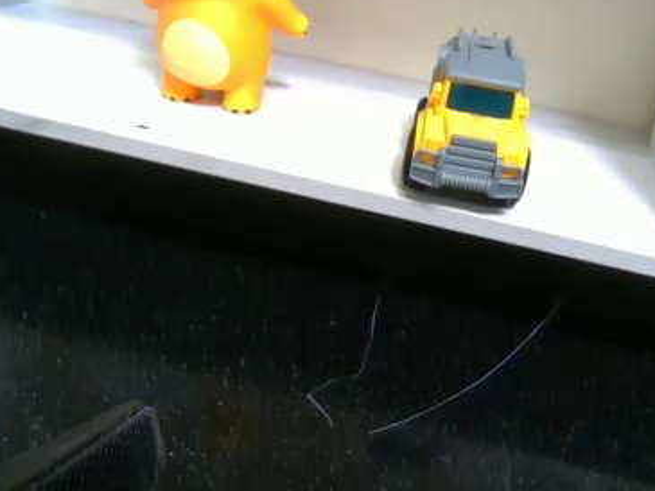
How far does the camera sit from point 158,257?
About 40.8 cm.

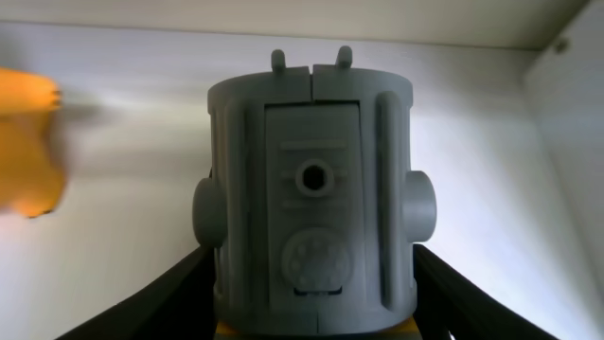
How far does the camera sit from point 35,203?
About 13.7 cm.

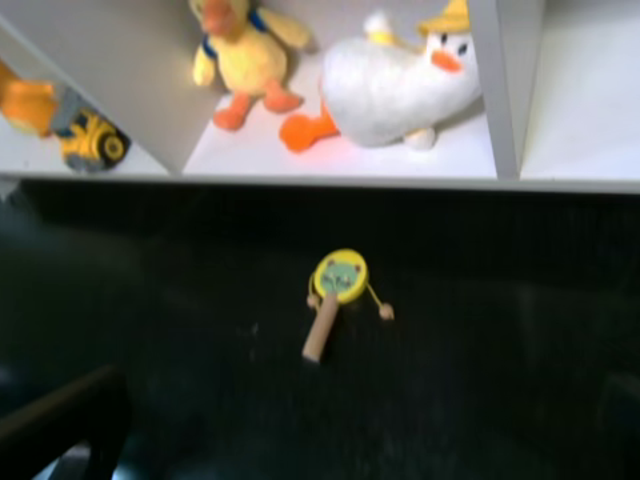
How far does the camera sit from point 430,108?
About 28.5 cm.

